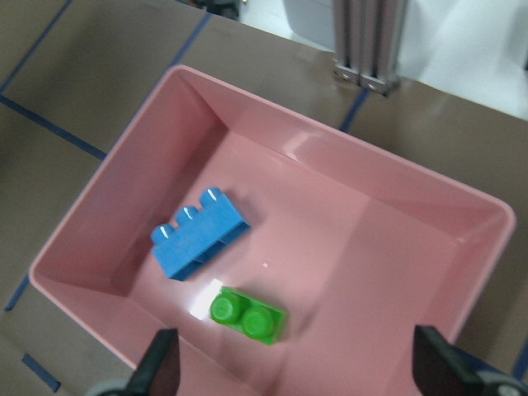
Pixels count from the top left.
- gripper lateral delta to the blue block at (x=182, y=249): left: 9.6 cm
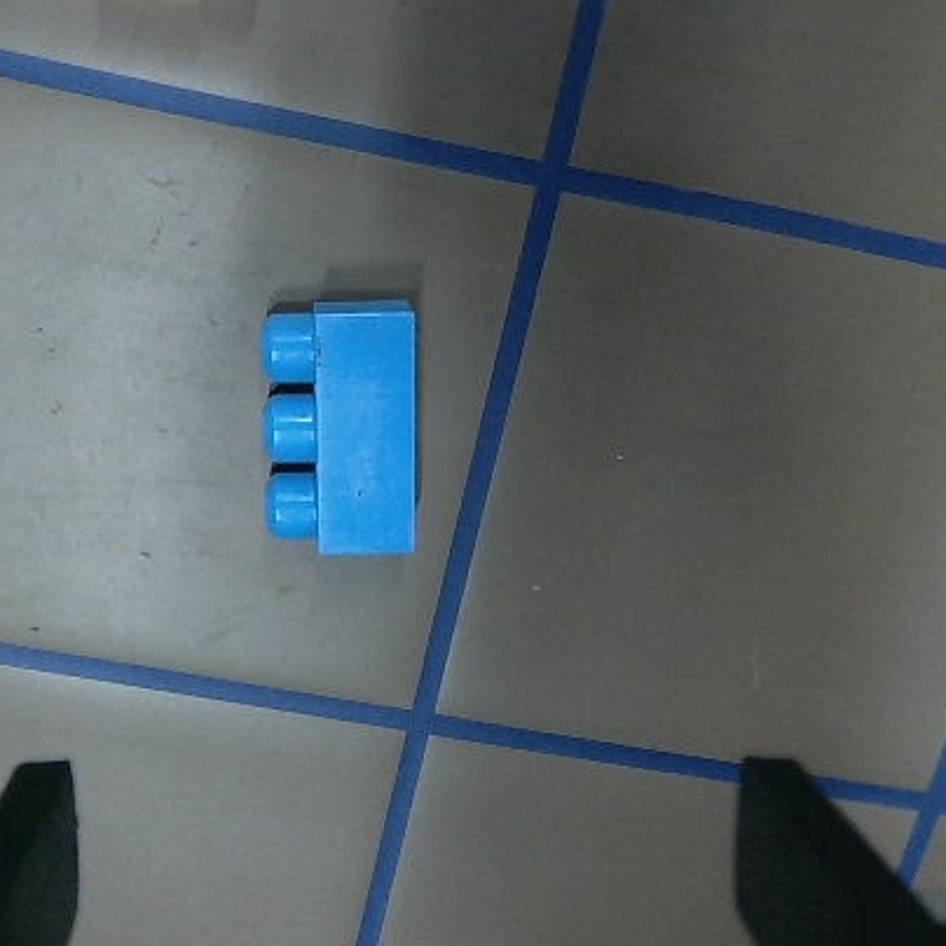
- gripper lateral delta to the blue block at (x=340, y=436): left: 1.0 cm
